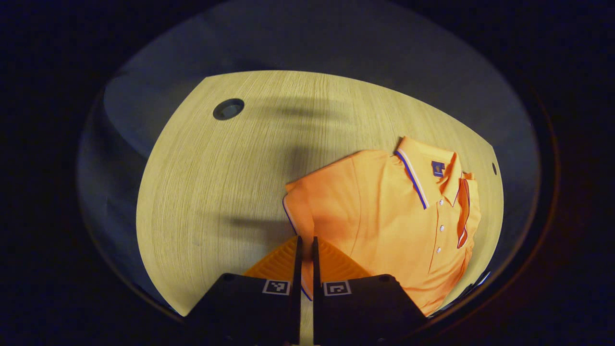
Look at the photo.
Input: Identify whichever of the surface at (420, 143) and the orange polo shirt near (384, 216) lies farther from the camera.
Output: surface at (420, 143)
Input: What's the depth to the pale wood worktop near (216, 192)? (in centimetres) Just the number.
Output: 16.6
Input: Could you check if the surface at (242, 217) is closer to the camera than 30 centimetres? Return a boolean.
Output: true
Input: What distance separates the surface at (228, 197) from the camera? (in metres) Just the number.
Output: 0.166
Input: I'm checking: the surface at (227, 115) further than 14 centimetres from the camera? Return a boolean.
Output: true
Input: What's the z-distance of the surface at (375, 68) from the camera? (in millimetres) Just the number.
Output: 218
